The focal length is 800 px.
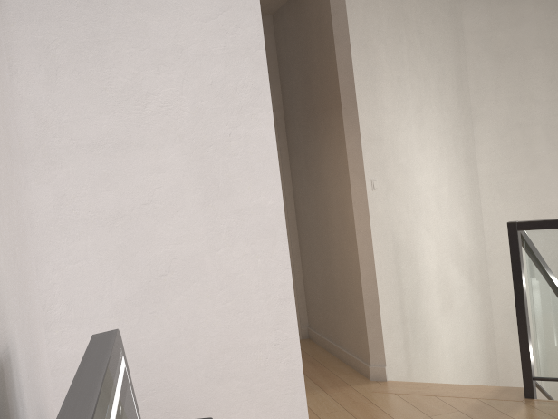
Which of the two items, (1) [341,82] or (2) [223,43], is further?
(1) [341,82]

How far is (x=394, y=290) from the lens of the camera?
17.8 feet

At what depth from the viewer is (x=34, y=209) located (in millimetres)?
1828

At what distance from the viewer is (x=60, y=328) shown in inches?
72.8

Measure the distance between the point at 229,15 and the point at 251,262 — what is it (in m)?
0.59

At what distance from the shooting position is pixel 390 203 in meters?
5.47

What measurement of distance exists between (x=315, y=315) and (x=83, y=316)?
473 cm

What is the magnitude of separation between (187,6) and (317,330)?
191 inches

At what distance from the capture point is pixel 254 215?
1948mm

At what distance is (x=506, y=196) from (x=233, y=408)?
5646 mm

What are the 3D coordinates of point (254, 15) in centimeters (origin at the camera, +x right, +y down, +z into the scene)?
(-6, -47, 194)

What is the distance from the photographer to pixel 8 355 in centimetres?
113

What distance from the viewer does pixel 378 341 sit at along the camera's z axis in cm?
524

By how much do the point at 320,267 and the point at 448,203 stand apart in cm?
117

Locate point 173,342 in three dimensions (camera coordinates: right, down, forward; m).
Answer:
(-0.25, 0.32, 1.91)

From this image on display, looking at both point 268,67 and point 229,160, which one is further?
point 268,67

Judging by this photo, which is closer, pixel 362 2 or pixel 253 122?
pixel 253 122

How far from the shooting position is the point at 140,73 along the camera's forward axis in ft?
6.16

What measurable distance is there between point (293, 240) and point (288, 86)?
4.18ft

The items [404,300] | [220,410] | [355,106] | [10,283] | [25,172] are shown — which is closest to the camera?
[10,283]

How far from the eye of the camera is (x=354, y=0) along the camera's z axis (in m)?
5.21

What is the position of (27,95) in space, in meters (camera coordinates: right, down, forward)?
(-0.57, -0.26, 1.82)

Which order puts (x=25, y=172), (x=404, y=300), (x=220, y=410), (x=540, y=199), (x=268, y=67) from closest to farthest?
1. (x=25, y=172)
2. (x=220, y=410)
3. (x=404, y=300)
4. (x=268, y=67)
5. (x=540, y=199)
